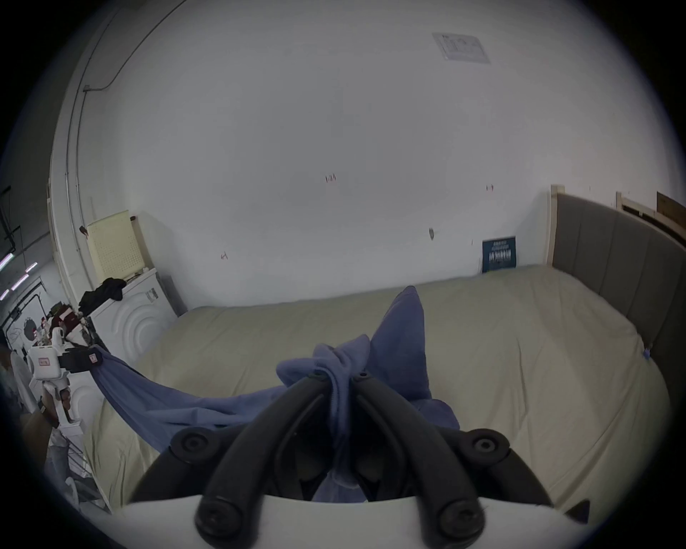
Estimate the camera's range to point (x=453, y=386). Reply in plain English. The camera's distance to point (x=453, y=386) comes out to 33.6 cm.
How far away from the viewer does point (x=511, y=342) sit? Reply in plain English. From the viewpoint of this photo, point (x=511, y=342) is 36.4 cm away.
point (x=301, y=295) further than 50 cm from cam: Yes.
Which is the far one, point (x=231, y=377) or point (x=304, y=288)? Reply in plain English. Of point (x=231, y=377) and point (x=304, y=288), the camera is farther from point (x=304, y=288).
